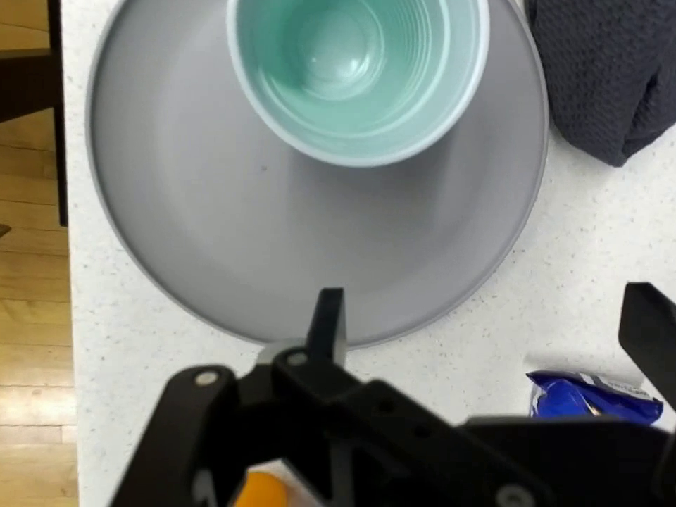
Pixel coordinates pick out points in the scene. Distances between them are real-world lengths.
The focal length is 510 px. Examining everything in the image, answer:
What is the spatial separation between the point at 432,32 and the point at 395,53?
0.053m

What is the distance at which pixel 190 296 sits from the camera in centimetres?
32.9

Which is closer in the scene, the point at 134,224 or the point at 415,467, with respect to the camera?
the point at 415,467

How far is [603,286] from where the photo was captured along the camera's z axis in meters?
0.378

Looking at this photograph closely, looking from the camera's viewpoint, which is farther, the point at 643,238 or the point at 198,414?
the point at 643,238

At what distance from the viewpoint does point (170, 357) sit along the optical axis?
35.8cm

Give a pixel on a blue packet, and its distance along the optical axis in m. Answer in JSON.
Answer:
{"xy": [594, 400], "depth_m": 0.361}

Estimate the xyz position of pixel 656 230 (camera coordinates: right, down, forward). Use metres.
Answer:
(0.238, -0.017, 0.364)

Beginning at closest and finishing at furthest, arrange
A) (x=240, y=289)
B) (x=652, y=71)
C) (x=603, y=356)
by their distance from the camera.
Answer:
(x=652, y=71), (x=240, y=289), (x=603, y=356)

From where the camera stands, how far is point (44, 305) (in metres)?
1.256

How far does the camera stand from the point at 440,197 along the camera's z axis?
1.086 ft

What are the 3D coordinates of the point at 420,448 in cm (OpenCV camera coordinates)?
(1.3, 3.0, 7.9)

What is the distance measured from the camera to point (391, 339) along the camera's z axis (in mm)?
353

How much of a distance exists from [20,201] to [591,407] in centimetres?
118.7

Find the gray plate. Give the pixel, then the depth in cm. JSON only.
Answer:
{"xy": [214, 224], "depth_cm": 32.2}

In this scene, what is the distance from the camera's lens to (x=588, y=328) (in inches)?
15.40

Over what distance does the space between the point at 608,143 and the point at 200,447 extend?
0.280 metres

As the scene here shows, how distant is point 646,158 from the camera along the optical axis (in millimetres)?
341

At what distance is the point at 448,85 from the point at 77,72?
0.660 ft
